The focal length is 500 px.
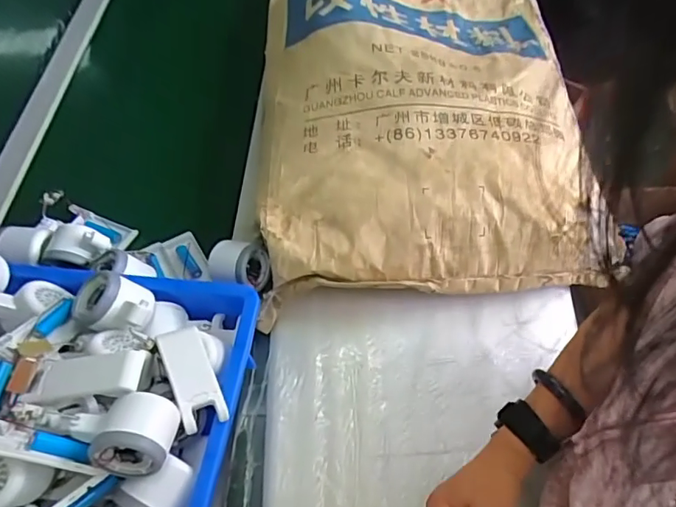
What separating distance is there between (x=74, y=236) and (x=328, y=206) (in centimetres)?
30.6

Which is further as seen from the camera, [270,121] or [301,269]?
[270,121]

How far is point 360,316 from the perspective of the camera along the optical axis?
23.62 inches

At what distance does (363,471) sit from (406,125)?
404 millimetres

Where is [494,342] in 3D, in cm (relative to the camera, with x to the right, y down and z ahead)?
(19.0, 10.8, 57.5)

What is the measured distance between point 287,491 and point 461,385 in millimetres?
220

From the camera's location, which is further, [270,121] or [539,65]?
[539,65]

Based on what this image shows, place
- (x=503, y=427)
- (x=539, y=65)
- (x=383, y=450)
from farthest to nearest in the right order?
(x=539, y=65), (x=383, y=450), (x=503, y=427)

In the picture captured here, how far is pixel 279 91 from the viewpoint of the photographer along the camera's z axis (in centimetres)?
71.4

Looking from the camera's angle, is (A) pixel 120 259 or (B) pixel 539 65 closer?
(A) pixel 120 259

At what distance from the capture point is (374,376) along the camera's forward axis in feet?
1.861

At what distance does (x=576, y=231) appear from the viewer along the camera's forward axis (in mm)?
574

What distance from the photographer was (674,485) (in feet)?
0.781

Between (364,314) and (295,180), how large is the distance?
6.96 inches

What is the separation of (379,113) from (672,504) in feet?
1.688

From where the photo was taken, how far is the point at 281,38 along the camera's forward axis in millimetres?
774

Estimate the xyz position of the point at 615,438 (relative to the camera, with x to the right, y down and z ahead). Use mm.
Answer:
(174, 116, 282)

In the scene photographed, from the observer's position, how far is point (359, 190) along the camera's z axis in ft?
1.922

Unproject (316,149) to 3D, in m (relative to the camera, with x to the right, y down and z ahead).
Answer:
(-0.022, -0.123, 0.622)

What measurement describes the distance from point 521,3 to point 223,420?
2.835ft

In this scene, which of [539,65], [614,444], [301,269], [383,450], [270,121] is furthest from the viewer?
[539,65]

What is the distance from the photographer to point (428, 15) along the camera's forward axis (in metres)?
0.847

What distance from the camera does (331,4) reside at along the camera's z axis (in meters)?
0.759
